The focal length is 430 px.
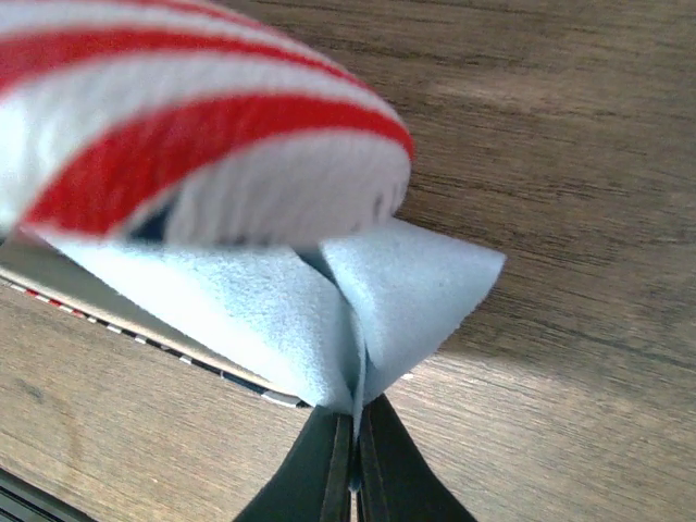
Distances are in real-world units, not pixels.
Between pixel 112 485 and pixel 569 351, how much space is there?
220mm

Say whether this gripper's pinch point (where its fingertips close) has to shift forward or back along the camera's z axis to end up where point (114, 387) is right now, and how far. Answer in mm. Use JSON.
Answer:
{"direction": "forward", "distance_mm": 75}

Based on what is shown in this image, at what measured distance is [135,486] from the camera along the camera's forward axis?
199 millimetres

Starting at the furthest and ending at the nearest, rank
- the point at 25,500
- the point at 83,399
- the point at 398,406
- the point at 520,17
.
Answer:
the point at 25,500 > the point at 83,399 > the point at 398,406 > the point at 520,17

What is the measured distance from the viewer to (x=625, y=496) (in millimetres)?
103

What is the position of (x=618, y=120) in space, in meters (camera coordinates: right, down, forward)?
(0.048, -0.025, 0.073)

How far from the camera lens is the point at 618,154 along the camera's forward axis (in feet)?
0.247

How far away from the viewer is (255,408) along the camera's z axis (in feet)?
0.466

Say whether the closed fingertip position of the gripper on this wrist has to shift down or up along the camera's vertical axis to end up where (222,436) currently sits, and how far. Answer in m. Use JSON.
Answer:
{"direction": "down", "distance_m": 0.030}

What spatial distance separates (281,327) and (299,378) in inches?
0.44

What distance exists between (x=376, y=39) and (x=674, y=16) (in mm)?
48

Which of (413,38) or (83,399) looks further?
(83,399)

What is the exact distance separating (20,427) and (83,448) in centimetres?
4.7

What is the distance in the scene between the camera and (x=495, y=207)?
0.285 ft

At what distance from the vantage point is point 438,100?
0.083m

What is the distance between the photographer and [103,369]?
6.58 inches

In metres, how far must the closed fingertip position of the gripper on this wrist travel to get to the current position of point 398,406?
0.028

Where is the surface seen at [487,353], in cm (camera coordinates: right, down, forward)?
(3.4, 2.2, 10.1)

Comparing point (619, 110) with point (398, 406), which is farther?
point (398, 406)

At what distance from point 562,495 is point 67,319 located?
0.176 meters

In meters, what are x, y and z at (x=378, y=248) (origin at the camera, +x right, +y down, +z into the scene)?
(0.007, -0.002, 0.084)

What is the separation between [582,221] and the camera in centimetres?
8.2

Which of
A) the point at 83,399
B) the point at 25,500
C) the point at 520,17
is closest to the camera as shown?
the point at 520,17

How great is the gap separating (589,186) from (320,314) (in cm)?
5.6

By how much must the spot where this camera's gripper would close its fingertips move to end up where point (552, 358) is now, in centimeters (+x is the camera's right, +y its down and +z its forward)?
(4.5, -1.2, 0.1)

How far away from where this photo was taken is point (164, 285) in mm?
82

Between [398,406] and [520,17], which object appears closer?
[520,17]
